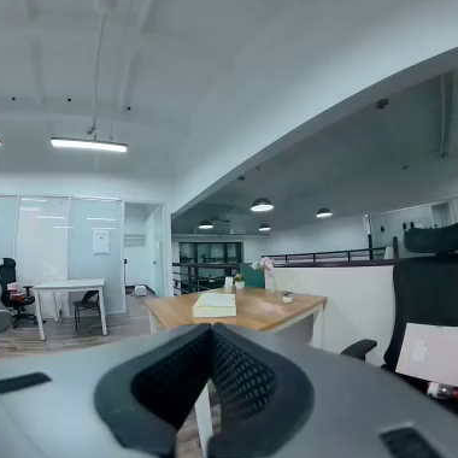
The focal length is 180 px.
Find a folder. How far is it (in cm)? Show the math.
Position in the image: (217, 305)
Endpoints: (194, 304), (235, 304)
Apparent size = 235 − 194 = 41 px
Actual size ≈ 23.3 cm
Distance from the camera = focal length × actual size ÷ apparent size = 180 × 23.3 ÷ 41 = 102.3 cm
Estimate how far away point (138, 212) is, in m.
5.937
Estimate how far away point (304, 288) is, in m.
1.264
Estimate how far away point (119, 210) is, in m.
3.601
